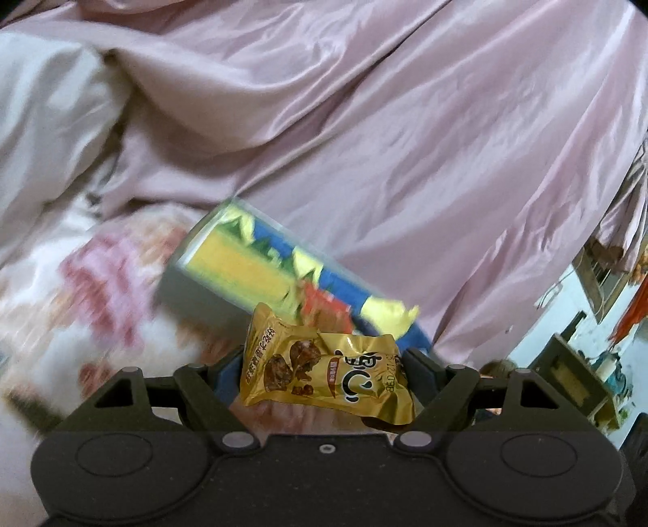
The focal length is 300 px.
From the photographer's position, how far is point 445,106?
1.677 feet

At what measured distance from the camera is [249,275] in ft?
1.054

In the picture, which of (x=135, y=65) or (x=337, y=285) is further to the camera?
(x=337, y=285)

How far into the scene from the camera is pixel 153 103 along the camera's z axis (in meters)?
0.237

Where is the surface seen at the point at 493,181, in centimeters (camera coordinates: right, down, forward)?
(33.5, -19.7, 52.3)

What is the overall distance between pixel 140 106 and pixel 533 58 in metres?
0.757

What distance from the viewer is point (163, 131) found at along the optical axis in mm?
274

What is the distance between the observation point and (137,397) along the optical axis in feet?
0.225

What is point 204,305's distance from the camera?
0.644ft

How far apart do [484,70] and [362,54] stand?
32.1cm

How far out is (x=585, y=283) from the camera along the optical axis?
2.891ft

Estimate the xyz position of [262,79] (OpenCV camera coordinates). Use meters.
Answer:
(-0.074, -0.227, 0.285)

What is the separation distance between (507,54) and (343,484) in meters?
0.763

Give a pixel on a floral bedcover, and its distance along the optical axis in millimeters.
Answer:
[93,292], 191 millimeters

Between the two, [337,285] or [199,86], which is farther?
[337,285]

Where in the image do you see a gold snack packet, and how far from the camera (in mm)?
(320, 375), 131 mm

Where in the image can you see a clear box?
[267, 268]

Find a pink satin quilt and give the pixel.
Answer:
(365, 122)

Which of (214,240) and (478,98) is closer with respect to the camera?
(214,240)

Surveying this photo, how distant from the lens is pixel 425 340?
0.440 metres

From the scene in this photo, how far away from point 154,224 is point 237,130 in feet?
0.471
